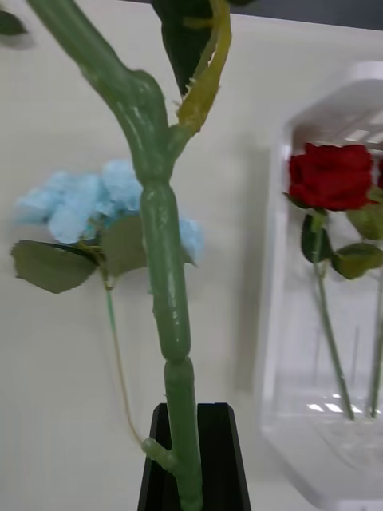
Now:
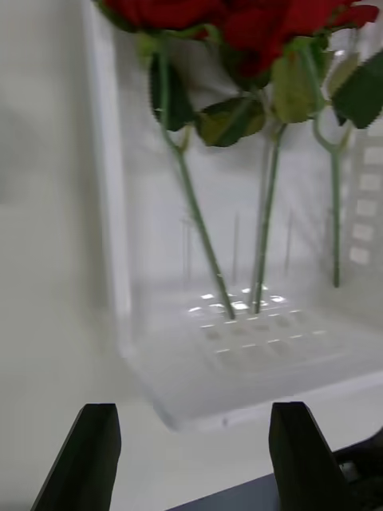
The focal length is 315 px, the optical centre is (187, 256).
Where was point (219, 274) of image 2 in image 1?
[342, 376]
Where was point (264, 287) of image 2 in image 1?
[380, 394]
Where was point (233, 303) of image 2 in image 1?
[351, 405]
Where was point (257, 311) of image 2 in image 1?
[373, 416]
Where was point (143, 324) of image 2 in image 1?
[274, 410]
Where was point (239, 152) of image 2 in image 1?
[362, 281]
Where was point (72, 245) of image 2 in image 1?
[230, 337]
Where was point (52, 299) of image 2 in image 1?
[208, 377]
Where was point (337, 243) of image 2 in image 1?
out of view
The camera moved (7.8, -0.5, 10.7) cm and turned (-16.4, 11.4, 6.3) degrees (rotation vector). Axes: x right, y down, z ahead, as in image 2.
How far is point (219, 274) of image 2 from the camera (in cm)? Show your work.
Same point in image 1: (342, 376)
Lens distortion: small
Corrected for the turn = (342, 376) rotated by (16.4, -11.4, -6.3) degrees = (270, 264)
Shift in x = 270 - 219 = 51 px
Pixels from centre = 270 - 187 = 83 px
Depth = (focal length * move right - pixels from centre * move ahead) / shift = (315 * 7.8 - 83 * 10.7) / 51 = (2457 - 888.1) / 51 = 1568.9 / 51 = 30.8 cm
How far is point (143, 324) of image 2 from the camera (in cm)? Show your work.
Same point in image 1: (274, 410)
Lens distortion: small
Corrected for the turn = (274, 410) rotated by (16.4, -11.4, -6.3) degrees = (214, 300)
Shift in x = 214 - 143 = 71 px
Pixels from centre = 214 - 187 = 27 px
Depth = (focal length * move right - pixels from centre * move ahead) / shift = (315 * 7.8 - 27 * 10.7) / 71 = (2457 - 288.9) / 71 = 2168.1 / 71 = 30.5 cm
